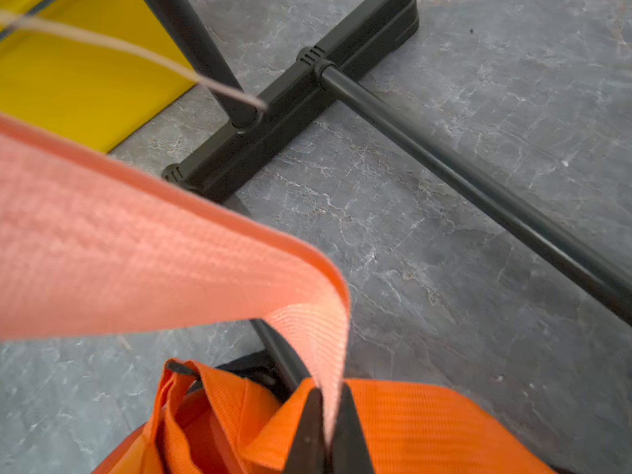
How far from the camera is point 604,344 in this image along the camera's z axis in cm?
17.7

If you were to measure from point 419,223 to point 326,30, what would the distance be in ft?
0.807

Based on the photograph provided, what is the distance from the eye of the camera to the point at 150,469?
166mm

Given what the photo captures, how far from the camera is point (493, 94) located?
0.848ft

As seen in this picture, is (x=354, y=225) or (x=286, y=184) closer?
(x=354, y=225)

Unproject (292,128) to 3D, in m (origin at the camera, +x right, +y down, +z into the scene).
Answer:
(-0.021, -0.092, 0.286)

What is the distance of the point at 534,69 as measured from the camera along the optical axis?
257mm

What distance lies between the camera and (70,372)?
0.909 ft

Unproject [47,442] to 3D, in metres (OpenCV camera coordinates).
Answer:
(-0.212, 0.151, 0.259)

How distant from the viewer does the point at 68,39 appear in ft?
0.936

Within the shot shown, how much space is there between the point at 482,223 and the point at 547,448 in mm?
126

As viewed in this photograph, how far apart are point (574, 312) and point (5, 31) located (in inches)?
18.14

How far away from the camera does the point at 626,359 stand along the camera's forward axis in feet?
0.562

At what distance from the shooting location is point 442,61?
0.286m

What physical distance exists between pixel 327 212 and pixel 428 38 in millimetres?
195

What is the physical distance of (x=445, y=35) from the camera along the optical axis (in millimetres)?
297

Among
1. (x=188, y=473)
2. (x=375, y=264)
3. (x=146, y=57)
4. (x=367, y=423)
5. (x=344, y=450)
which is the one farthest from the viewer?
(x=146, y=57)

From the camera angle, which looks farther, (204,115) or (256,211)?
(204,115)

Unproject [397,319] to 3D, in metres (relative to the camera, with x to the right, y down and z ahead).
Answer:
(0.056, 0.052, 0.213)

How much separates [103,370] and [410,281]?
25.7 centimetres

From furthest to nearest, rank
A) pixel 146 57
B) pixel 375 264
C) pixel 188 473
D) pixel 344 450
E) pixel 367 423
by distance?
pixel 146 57
pixel 375 264
pixel 188 473
pixel 367 423
pixel 344 450

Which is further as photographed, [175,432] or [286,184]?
[286,184]

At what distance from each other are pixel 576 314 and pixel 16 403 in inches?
17.06
